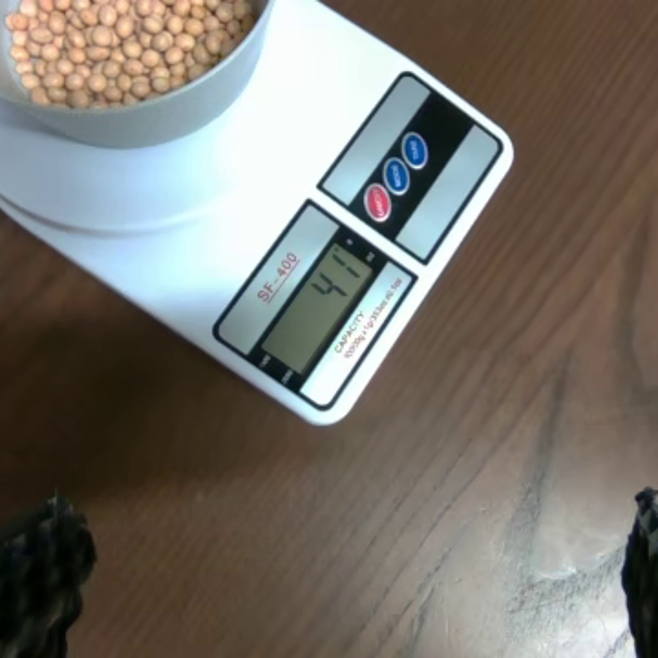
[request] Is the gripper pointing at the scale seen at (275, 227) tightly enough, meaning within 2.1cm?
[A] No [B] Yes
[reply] [A] No
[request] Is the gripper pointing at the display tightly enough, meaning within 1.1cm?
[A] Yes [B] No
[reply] [B] No
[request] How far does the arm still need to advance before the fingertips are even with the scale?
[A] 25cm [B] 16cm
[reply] [B] 16cm
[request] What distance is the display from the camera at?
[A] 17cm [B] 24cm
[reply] [B] 24cm
